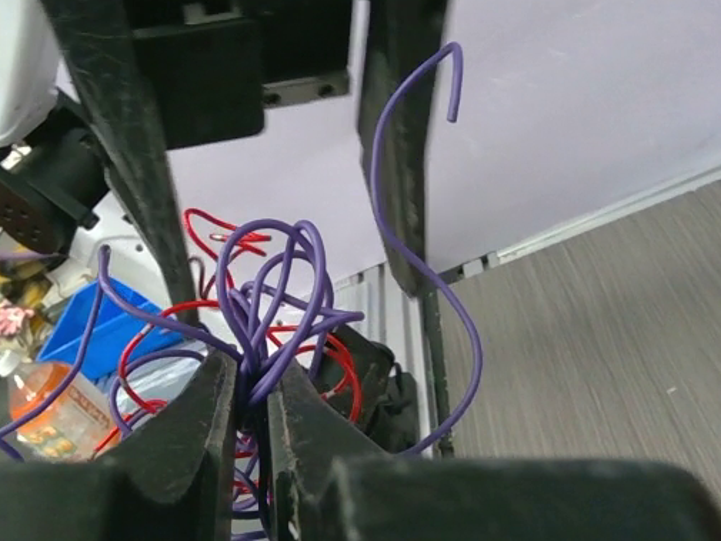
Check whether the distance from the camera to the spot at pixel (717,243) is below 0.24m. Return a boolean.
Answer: false
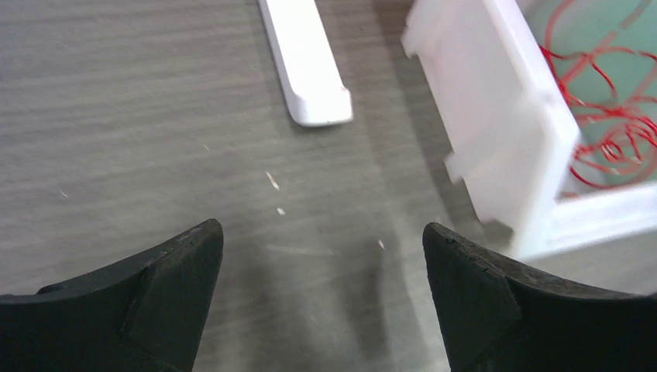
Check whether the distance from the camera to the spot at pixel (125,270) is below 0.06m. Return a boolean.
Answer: false
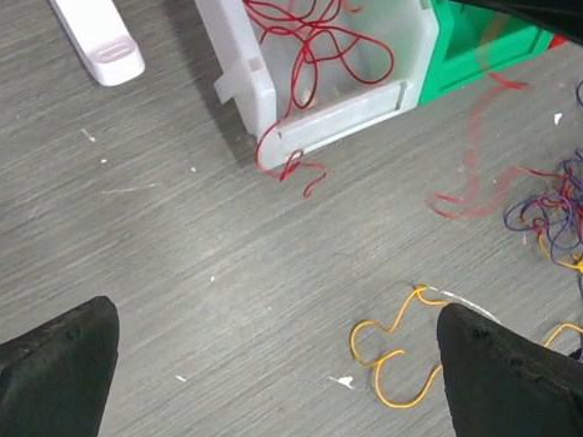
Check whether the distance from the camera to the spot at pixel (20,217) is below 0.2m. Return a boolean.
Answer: false
